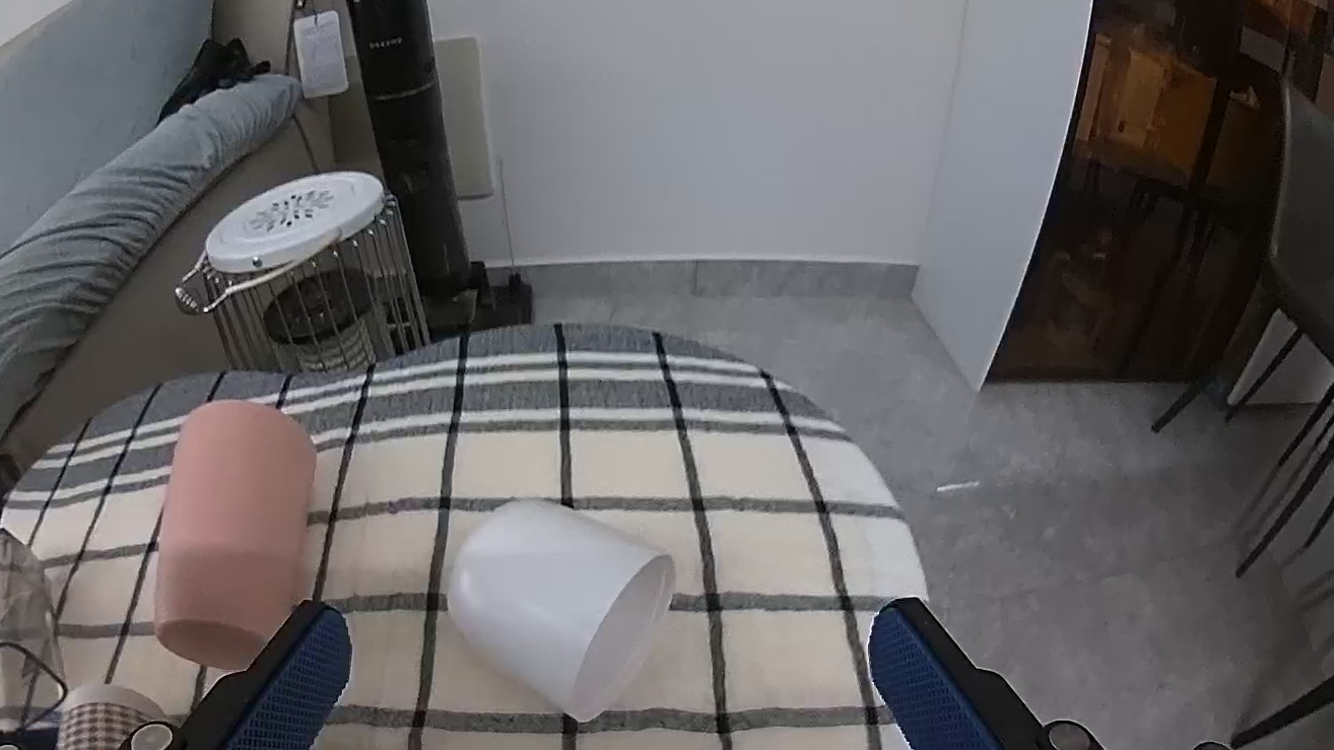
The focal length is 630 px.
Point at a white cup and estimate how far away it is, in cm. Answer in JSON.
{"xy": [551, 592], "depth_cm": 19.9}
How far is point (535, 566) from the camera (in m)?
0.206
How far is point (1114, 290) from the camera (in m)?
1.010
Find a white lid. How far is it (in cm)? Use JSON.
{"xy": [304, 216], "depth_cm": 50.0}
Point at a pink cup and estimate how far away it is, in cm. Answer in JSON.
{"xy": [230, 578], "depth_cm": 21.3}
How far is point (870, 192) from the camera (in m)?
1.180
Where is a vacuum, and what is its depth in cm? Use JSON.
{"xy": [388, 10], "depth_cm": 68.8}
